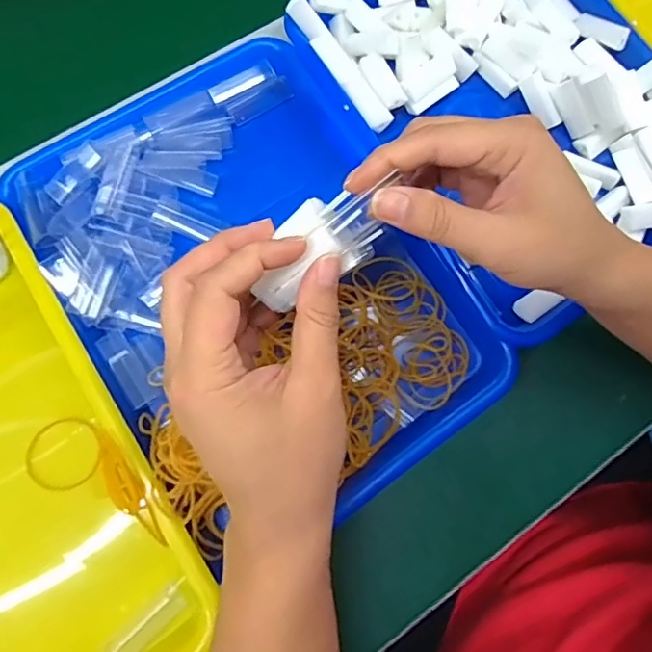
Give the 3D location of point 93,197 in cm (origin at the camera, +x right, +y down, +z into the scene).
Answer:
(-16.6, -9.5, 39.5)

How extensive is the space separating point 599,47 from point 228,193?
32.5 cm

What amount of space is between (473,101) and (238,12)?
0.335 m

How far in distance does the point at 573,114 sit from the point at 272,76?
24.4 centimetres

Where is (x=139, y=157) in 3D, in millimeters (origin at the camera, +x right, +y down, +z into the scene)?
(-139, -129, 403)

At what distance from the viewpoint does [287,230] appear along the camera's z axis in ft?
0.937

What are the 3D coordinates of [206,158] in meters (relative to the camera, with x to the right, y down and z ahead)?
(-0.093, -0.134, 0.416)

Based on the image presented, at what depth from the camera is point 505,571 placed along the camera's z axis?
1.482 ft

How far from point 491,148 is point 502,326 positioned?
15.1 centimetres

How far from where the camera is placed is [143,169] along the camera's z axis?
1.327 feet

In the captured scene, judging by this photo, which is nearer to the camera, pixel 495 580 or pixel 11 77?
pixel 495 580

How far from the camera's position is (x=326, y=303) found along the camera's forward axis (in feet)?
0.907

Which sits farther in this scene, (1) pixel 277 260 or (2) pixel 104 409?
(2) pixel 104 409

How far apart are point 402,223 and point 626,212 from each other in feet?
0.714

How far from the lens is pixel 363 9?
15.71 inches

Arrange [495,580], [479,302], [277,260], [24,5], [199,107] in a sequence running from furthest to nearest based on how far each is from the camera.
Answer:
[24,5] → [495,580] → [199,107] → [479,302] → [277,260]

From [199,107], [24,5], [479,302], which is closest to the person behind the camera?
[479,302]

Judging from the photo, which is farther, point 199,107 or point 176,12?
point 176,12

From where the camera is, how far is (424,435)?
38.0 centimetres

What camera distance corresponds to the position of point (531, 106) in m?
0.395

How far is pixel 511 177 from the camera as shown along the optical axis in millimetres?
258

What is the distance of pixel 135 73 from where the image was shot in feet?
1.935

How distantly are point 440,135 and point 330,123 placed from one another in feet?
0.540
